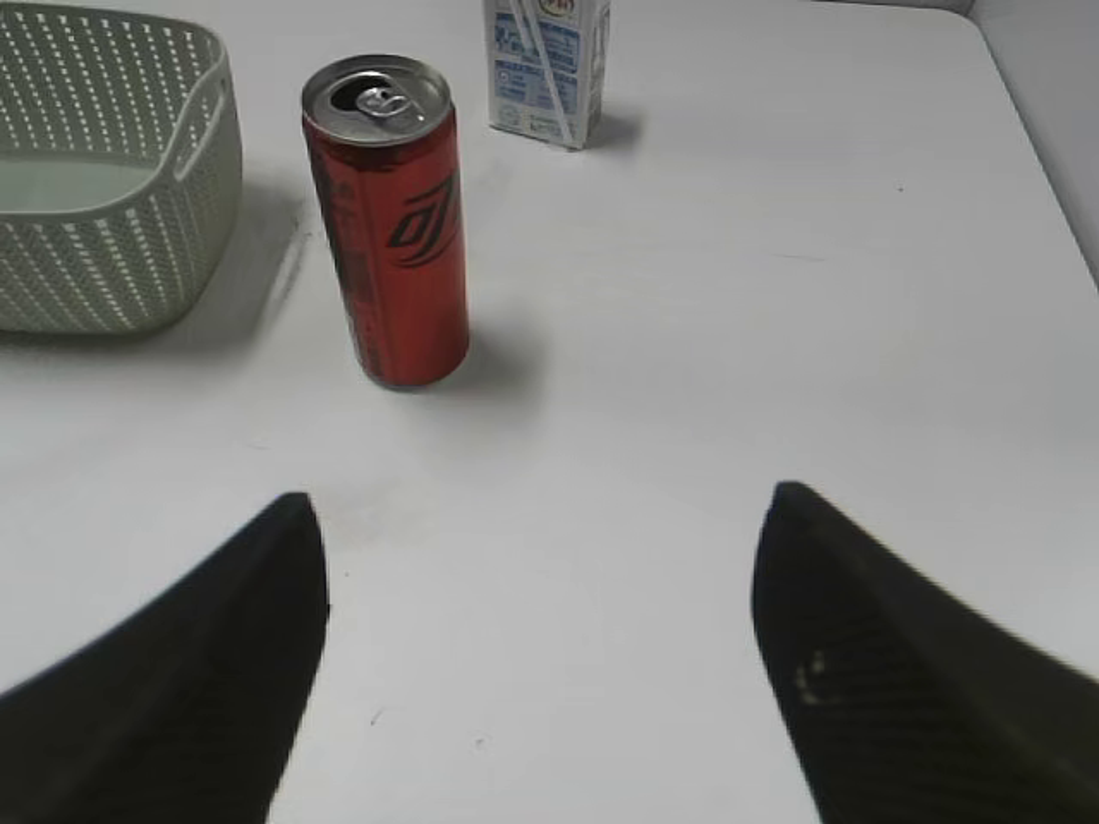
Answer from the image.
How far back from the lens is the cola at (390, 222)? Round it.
The camera is 30 centimetres from the cola at (390, 222).
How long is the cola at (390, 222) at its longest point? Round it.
That's around 14 centimetres.
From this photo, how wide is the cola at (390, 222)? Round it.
My estimate is 5 centimetres.
